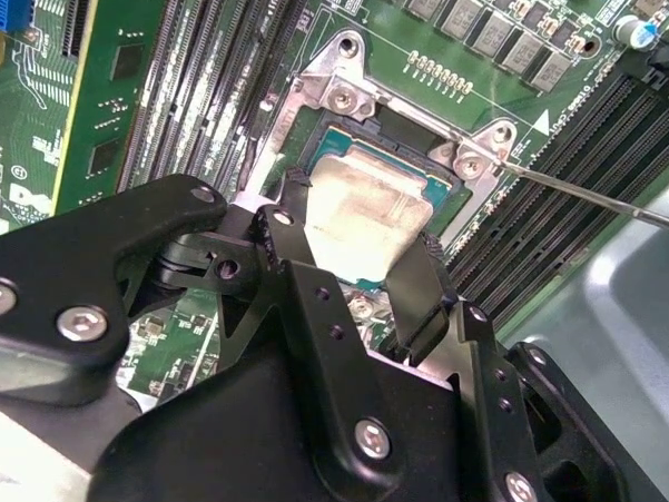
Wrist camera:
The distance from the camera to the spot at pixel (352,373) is 7.1 cm.
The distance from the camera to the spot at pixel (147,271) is 9.5 cm.
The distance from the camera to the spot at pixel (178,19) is 12.1 cm.
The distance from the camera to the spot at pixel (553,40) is 12.5 cm.
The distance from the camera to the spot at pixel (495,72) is 13.1 cm.
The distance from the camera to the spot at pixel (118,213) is 8.3 cm.
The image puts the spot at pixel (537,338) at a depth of 18.1 cm.
